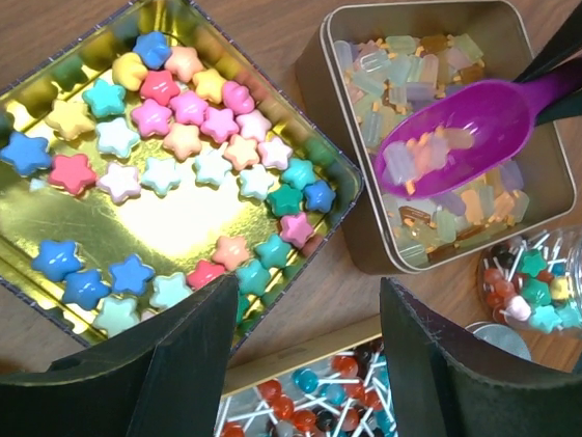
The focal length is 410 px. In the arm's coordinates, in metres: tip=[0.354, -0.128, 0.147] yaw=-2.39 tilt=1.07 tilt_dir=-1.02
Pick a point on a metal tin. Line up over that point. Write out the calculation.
Metal tin: at (493, 22)
Where the gripper would land: (250, 289)
Gap right in the picture ≈ 0.193 m
Gap up in the picture ≈ 0.227 m
Picture right, in the arm's axes = (cos(yaw), sin(yaw)) = (cos(-2.39), sin(-2.39)) = (-0.731, -0.683)
Picture up, in the arm's axes = (-sin(yaw), cos(yaw)) = (0.683, -0.731)
Move = gap right × picture right + gap up × picture up = 0.193 × (-0.731, -0.683) + 0.227 × (0.683, -0.731) = (0.014, -0.298) m
Goal = tip + move = (0.354, -0.128) + (0.014, -0.298) = (0.368, -0.426) m
Distance to move = √(0.014² + (-0.298)²) = 0.298 m
Already lined up (within 0.02 m)? 0.298 ≥ 0.02, so no
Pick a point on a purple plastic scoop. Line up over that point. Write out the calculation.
Purple plastic scoop: at (497, 110)
Where the gripper would land: (250, 289)
Gap right in the picture ≈ 0.162 m
Gap up in the picture ≈ 0.128 m
Picture right, in the arm's axes = (cos(yaw), sin(yaw)) = (cos(-2.39), sin(-2.39)) = (-0.731, -0.683)
Picture up, in the arm's axes = (-sin(yaw), cos(yaw)) = (0.683, -0.731)
Move = gap right × picture right + gap up × picture up = 0.162 × (-0.731, -0.683) + 0.128 × (0.683, -0.731) = (-0.031, -0.204) m
Goal = tip + move = (0.354, -0.128) + (-0.031, -0.204) = (0.323, -0.332) m
Distance to move = √((-0.031)² + (-0.204)²) = 0.206 m
Already lined up (within 0.02 m)? 0.206 ≥ 0.02, so no
